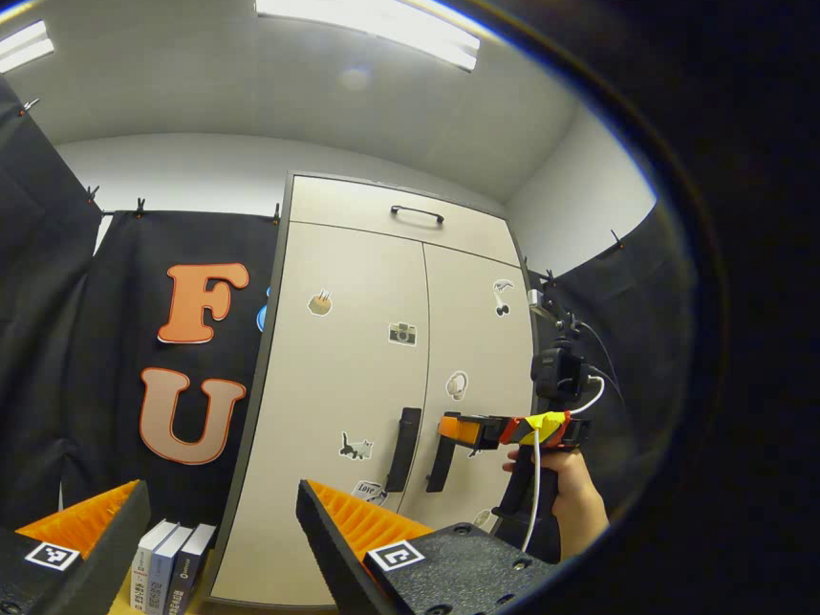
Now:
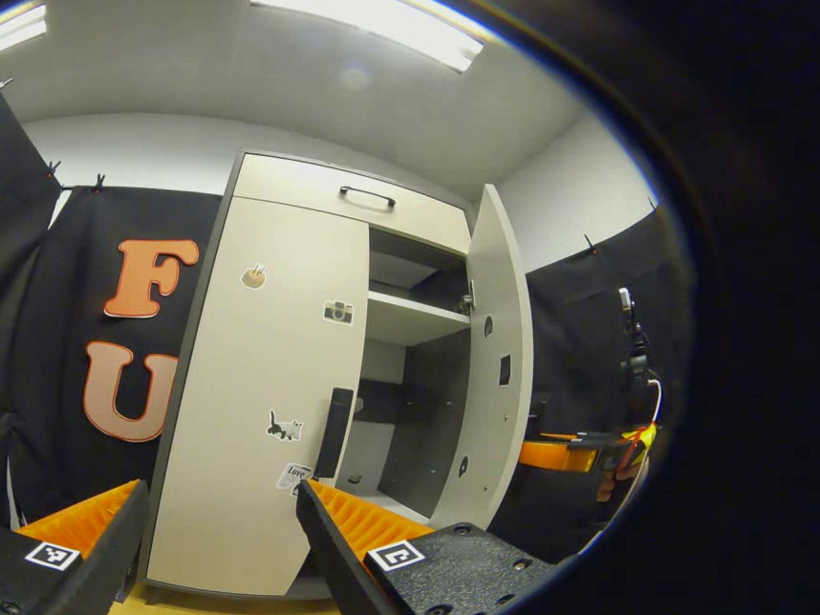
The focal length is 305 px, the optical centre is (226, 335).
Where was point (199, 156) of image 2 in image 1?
[234, 175]
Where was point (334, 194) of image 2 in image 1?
[386, 214]
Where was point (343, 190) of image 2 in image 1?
[394, 210]
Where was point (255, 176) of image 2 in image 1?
[308, 199]
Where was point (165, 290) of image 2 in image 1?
[218, 315]
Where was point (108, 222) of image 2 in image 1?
[154, 247]
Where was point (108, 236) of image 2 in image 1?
[155, 262]
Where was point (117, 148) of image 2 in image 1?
[152, 170]
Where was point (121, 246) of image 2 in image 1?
[170, 271]
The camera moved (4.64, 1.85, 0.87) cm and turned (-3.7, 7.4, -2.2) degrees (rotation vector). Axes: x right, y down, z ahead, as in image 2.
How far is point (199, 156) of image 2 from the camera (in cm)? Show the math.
In image 1: (234, 175)
Lens distortion: too large to triangulate
Estimated depth ≈ 173.1 cm
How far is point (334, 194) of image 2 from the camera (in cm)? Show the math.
In image 1: (386, 214)
Lens distortion: too large to triangulate
Estimated depth ≈ 50.8 cm
